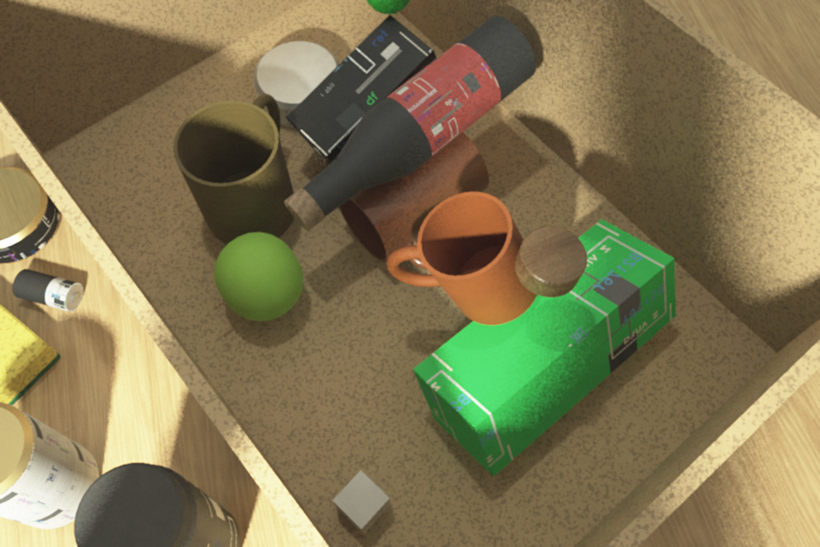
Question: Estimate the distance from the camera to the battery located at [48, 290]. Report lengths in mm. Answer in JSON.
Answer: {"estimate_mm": 636}

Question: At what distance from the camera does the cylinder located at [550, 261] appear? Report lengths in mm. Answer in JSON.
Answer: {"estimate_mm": 494}

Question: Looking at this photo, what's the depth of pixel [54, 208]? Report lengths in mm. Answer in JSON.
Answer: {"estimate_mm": 681}

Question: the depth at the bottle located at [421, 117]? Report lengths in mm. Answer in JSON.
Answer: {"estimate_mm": 582}

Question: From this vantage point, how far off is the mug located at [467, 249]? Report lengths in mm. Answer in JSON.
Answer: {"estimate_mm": 590}

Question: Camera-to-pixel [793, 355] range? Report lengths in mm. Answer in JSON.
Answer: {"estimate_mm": 459}

